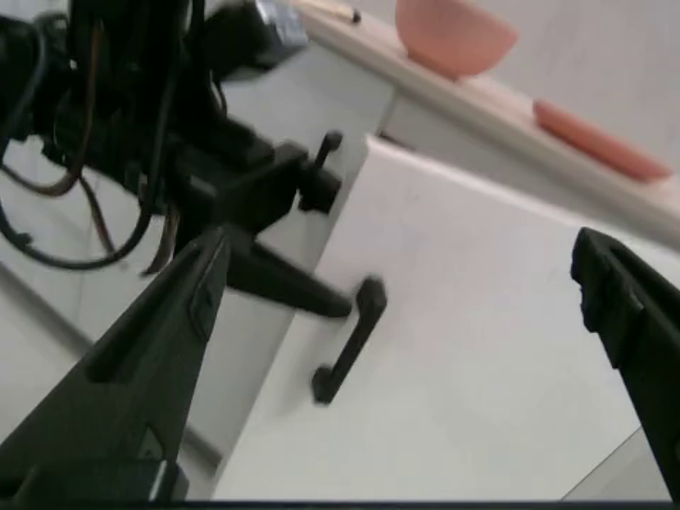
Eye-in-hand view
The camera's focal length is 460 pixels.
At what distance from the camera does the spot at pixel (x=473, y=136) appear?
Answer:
Roughly 0.439 metres.
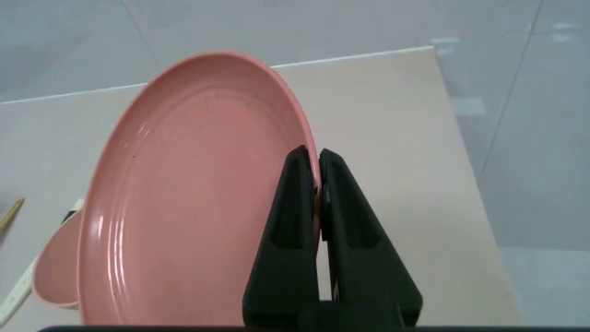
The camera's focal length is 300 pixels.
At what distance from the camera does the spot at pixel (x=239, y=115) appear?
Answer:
Roughly 0.156 metres.
